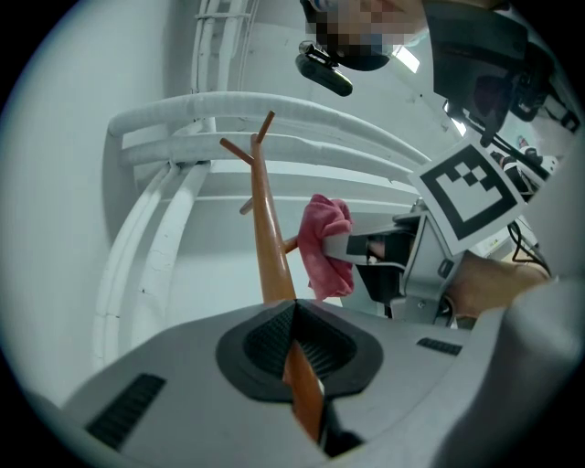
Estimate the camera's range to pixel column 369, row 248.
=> 12 cm.
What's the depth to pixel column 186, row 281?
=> Pixel column 186, row 281 sits about 43 cm away.
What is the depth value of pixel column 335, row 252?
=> About 15 cm.
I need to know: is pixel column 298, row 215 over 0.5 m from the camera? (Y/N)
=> Y.
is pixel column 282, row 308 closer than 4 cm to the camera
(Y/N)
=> N.
